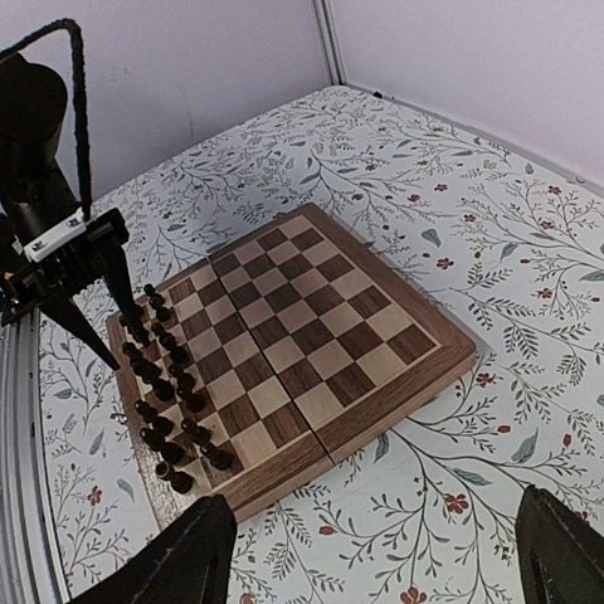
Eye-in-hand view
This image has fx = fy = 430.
gripper axis vs the board located at column 316, row 349: inside 0.049 m? Answer yes or no. no
Is the small pawn located at column 181, row 483 less than 0.1 m from the gripper's fingertips? Answer yes or no. no
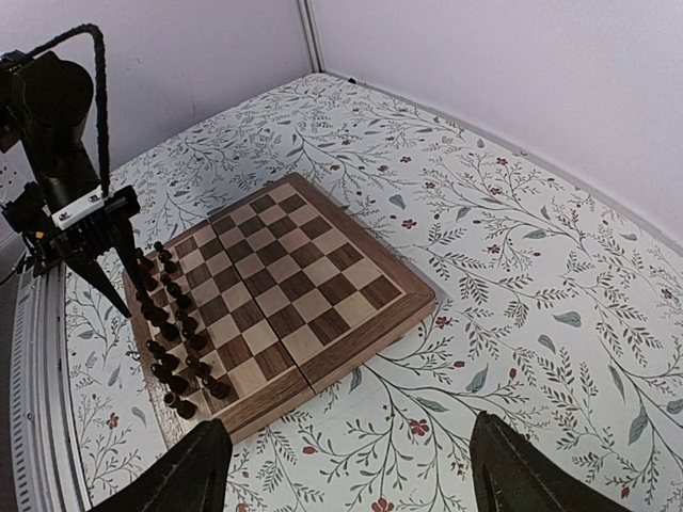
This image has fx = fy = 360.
Is the small pawn located at column 186, row 410 less than 0.5 m from the gripper's fingertips? Answer yes or no. yes
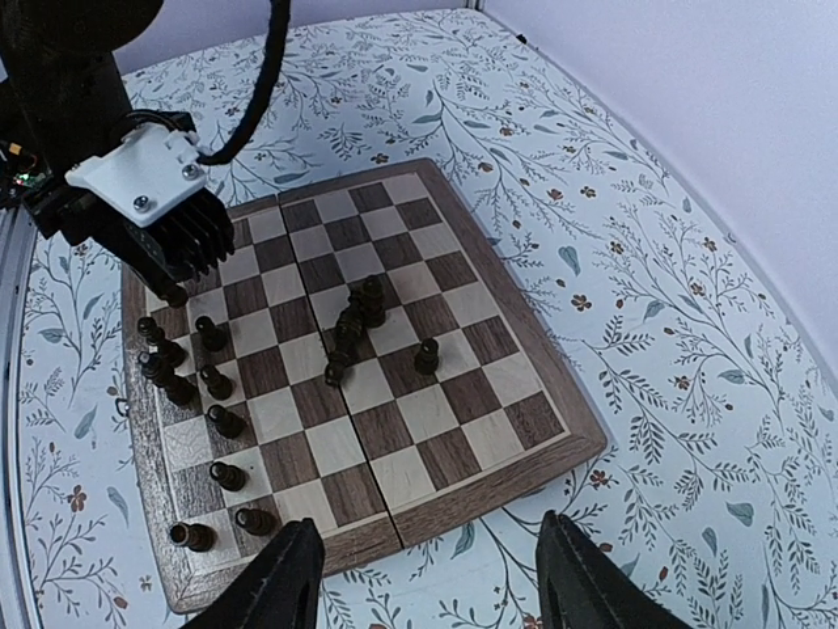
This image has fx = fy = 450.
Is the board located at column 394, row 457 less than 0.31 m from the gripper's fingertips? Answer yes or no. yes
